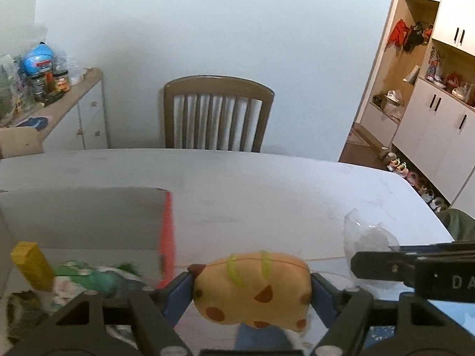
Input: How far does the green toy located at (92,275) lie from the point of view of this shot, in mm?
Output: 202 mm
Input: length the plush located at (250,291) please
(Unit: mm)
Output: 59 mm
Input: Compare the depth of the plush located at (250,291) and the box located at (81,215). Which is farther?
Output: the box
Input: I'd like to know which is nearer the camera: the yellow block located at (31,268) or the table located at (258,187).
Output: the yellow block
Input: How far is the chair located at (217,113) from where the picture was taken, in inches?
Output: 41 in
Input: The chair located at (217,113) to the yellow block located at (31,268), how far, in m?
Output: 0.96 m
